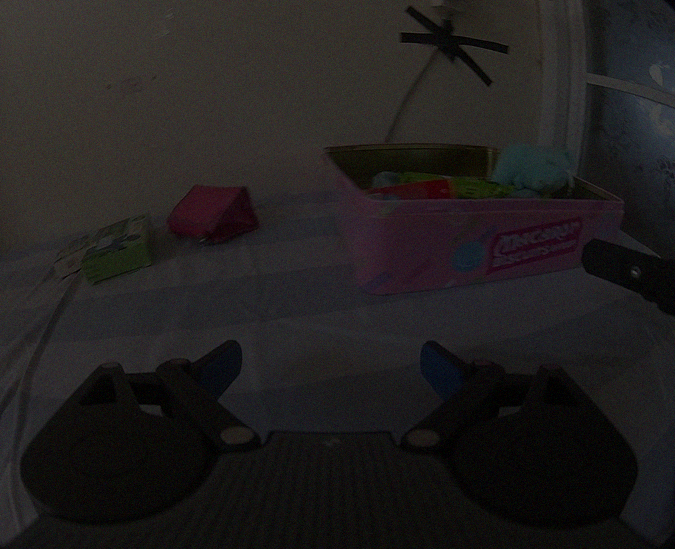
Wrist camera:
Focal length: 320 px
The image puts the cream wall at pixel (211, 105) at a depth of 39.3cm.
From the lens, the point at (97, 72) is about 30.9cm away.
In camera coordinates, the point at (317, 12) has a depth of 35.0cm.
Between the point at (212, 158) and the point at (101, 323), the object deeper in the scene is the point at (212, 158).
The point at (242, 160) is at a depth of 44.7cm.
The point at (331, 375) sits 17.0cm from the camera.
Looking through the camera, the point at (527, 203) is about 20.3cm away.
